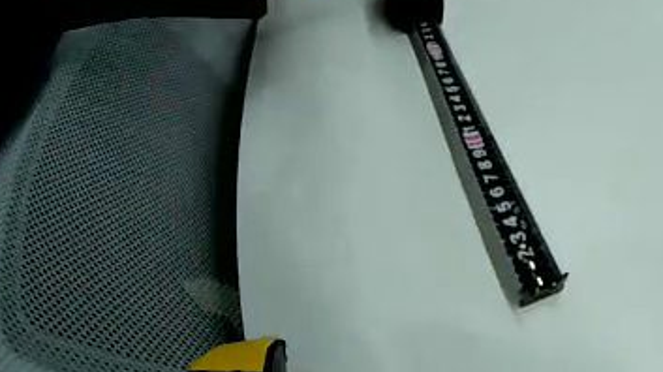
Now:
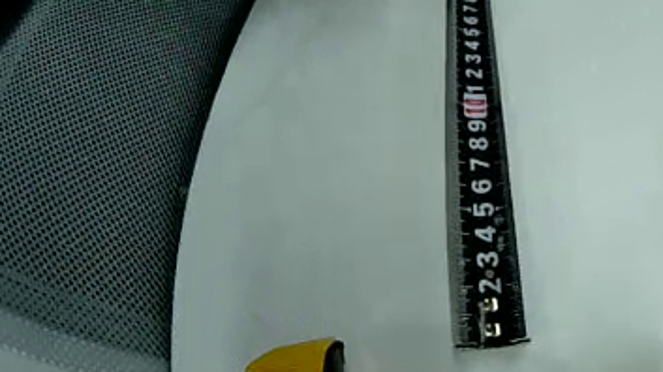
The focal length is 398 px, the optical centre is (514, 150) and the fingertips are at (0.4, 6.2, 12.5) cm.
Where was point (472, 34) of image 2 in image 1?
[452, 90]
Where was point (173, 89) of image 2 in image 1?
[186, 165]
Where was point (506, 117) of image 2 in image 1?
[499, 145]
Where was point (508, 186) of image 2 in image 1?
[516, 188]
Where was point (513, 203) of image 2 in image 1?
[525, 199]
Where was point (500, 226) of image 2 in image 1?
[519, 213]
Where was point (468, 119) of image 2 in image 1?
[471, 150]
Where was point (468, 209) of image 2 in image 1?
[494, 208]
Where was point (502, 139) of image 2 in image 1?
[501, 159]
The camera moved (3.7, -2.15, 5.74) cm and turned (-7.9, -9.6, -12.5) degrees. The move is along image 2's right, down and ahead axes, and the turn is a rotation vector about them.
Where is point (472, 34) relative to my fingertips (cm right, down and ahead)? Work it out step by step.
Same point in image 1: (452, 90)
Lens distortion: small
Without the rotation = (452, 90) rotated by (7.9, 9.6, 12.5) degrees = (539, 28)
Disparity in x = 539 - 472 = 67 px
Pixels from centre = 539 - 514 = 25 px
Depth = (focal length * move right - pixels from centre * move ahead) / disparity = (398 * 3.7 - 25 * 5.74) / 67 = (1472.6 - 143.5) / 67 = 1329.1 / 67 = 19.8 cm
Right of the camera ~ -2.2 cm
Down from the camera ~ -6.0 cm
From the fingertips = (right, down, depth) - fingertips = (-2.2, -6.0, 19.8) - (0.4, 6.2, 12.5) = (-2.6, -12.2, 7.3) cm
Between the fingers? no
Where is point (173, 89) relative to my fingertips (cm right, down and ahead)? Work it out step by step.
Same point in image 1: (186, 165)
Lens distortion: too large to triangulate
Estimated depth ~ 19.0 cm
Right of the camera ~ -22.6 cm
Down from the camera ~ -4.1 cm
From the fingertips = (right, down, depth) - fingertips = (-22.6, -4.1, 19.0) - (0.4, 6.2, 12.5) = (-23.0, -10.3, 6.5) cm
Between the fingers? no
